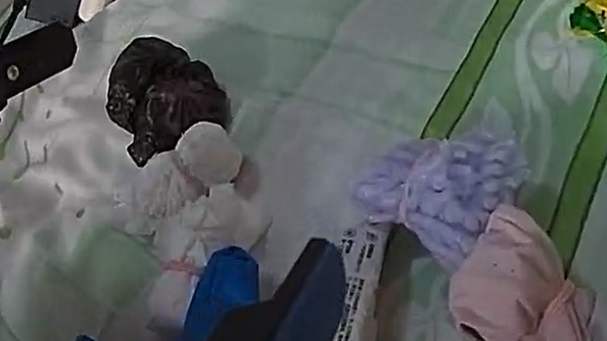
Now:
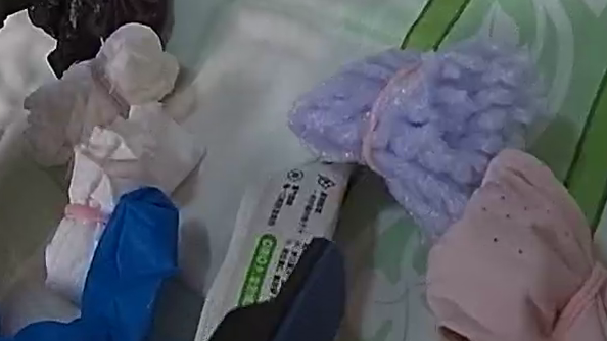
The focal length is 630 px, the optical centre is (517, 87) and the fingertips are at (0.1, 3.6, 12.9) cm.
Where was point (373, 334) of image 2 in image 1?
out of view
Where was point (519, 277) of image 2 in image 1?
[512, 289]
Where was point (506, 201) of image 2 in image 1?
[501, 240]
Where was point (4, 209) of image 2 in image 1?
[92, 271]
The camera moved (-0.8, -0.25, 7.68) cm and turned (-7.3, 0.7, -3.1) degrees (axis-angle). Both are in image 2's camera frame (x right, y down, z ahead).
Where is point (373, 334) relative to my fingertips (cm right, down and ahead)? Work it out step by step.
In image 1: out of view, so can't triangulate
Depth by eye ≈ 17.7 cm
Right of the camera ≈ -4.4 cm
Down from the camera ≈ 7.5 cm
Offset = (right, down, depth) - fingertips = (-4.4, 7.5, 17.7) - (0.1, 3.6, 12.9) = (-4.5, 3.9, 4.8) cm
Between the fingers? no
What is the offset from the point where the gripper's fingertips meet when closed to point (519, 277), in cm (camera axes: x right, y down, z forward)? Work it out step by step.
In image 1: (512, 289)
Lens distortion: small
With the camera's turn undone = (512, 289) rotated by (7.3, -0.7, 3.1) degrees = (496, 203)
Parallax in y = 203 - 277 = -74 px
Pixels from centre = 203 - 87 = 116 px
Depth = (focal length · move down - pixels from centre · move ahead) / parallax = (630 · (-0.25) - 116 · 7.68) / (-74) = (-157.5 - 890.88) / (-74) = -1048.38 / (-74) = 14.2 cm
Right of the camera = (x - centre x) · depth / focal length = (519 - 517) · 14.2 / 630 = 0.0 cm
Down from the camera = (y - centre y) · depth / focal length = (277 - 87) · 14.2 / 630 = 4.3 cm
Offset = (right, down, depth) - fingertips = (0.0, 4.3, 14.2) - (0.1, 3.6, 12.9) = (-0.1, 0.7, 1.3) cm
Between the fingers? maybe
